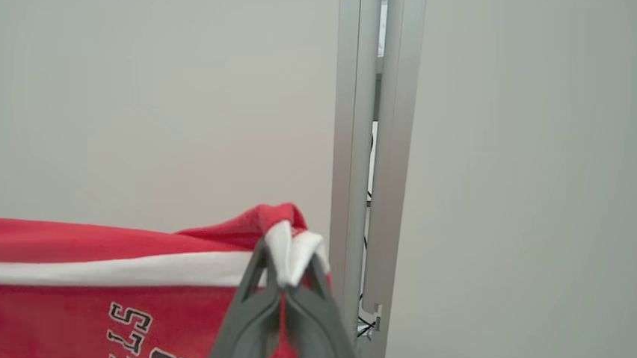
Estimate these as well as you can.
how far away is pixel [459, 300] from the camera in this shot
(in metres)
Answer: That's 0.373 metres.
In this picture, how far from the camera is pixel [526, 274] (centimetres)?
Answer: Approximately 35.1 centimetres.
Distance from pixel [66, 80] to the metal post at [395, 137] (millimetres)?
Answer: Just about 393 millimetres.
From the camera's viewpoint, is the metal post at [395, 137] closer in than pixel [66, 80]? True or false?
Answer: True.
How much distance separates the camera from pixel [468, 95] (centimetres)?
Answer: Somewhere near 33.3 centimetres.
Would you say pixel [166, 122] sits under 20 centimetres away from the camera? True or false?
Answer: False.
